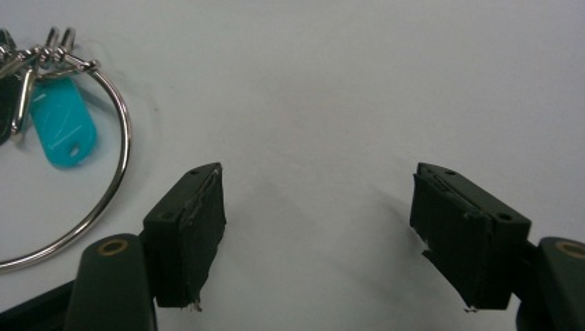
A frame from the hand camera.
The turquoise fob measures two centimetres across.
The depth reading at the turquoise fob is twelve centimetres.
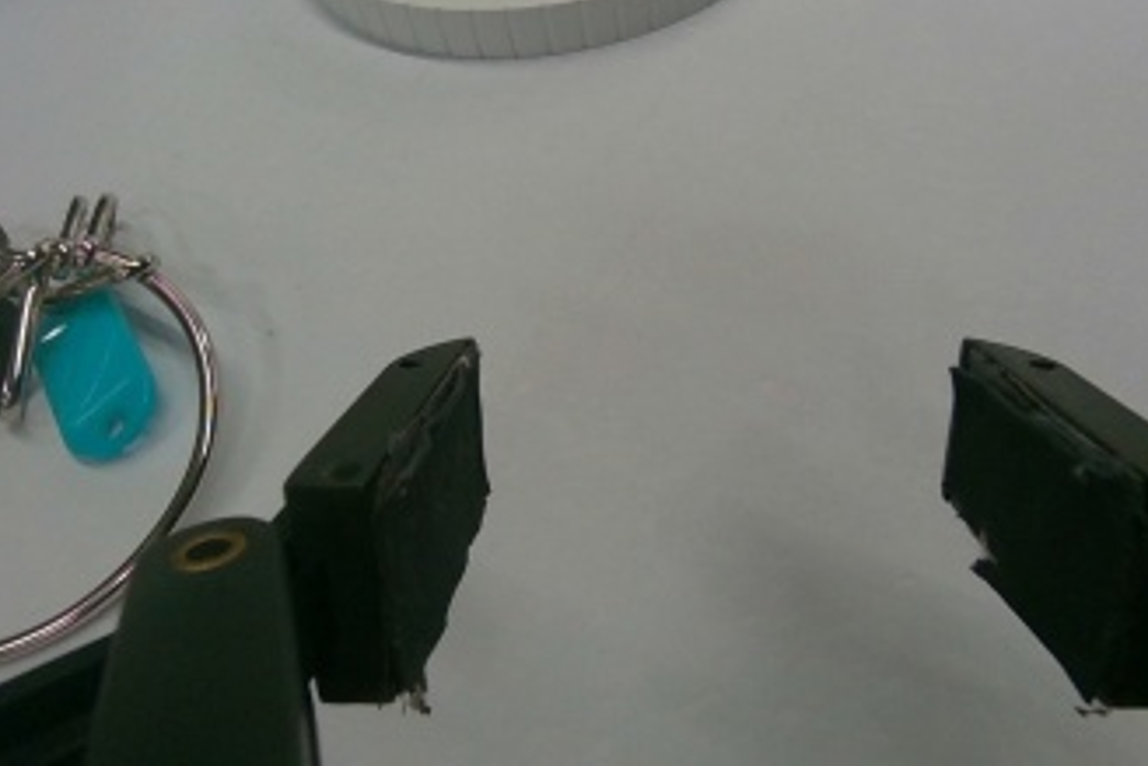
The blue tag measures two centimetres across.
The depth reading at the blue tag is sixteen centimetres.
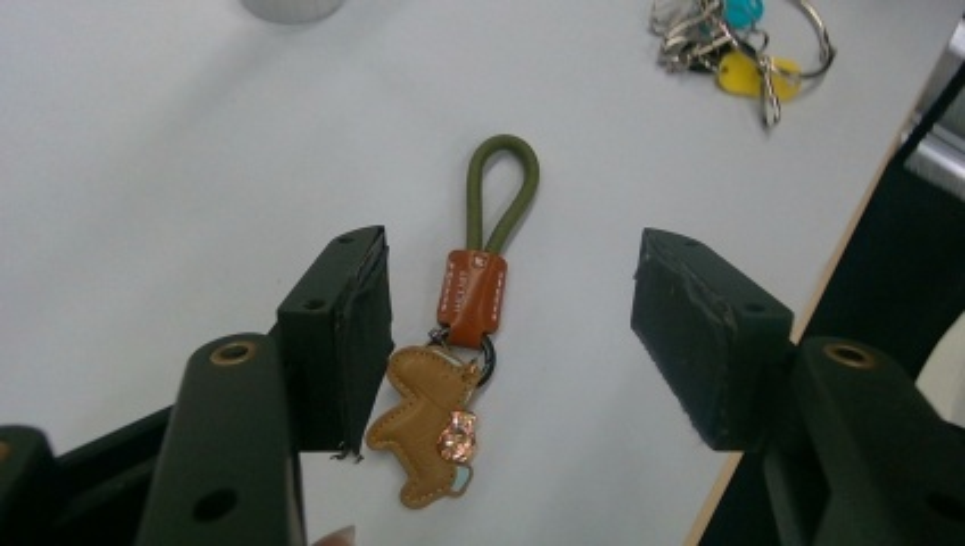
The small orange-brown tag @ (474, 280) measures two centimetres across.
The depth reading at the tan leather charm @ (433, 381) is eighteen centimetres.
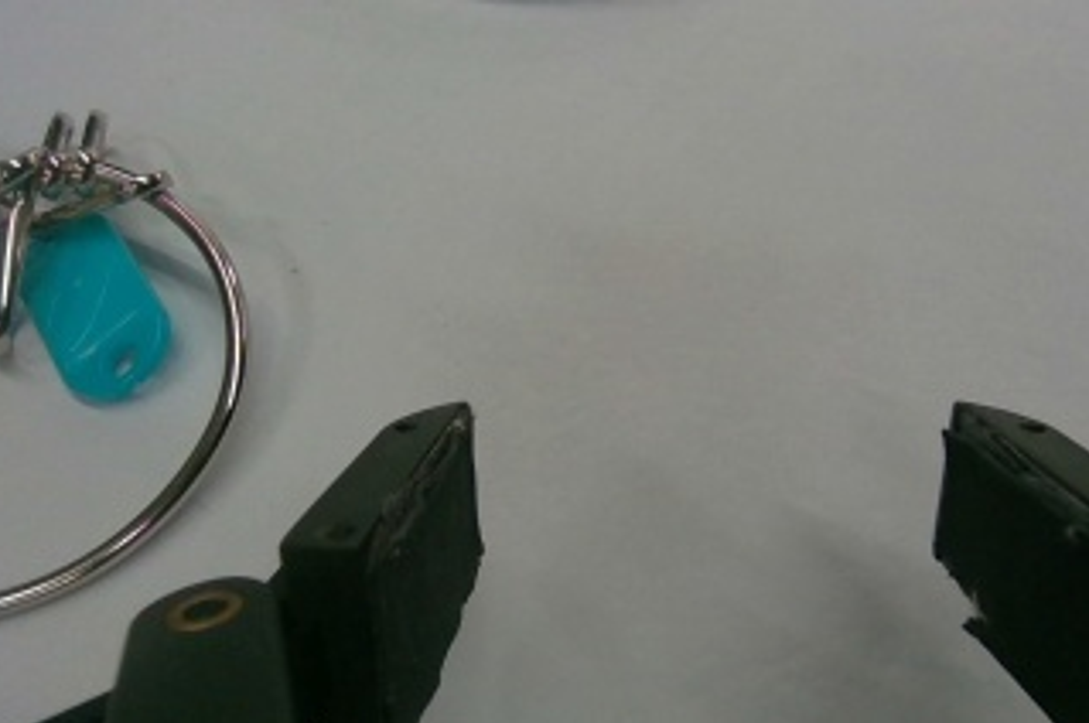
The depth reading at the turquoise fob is fourteen centimetres.
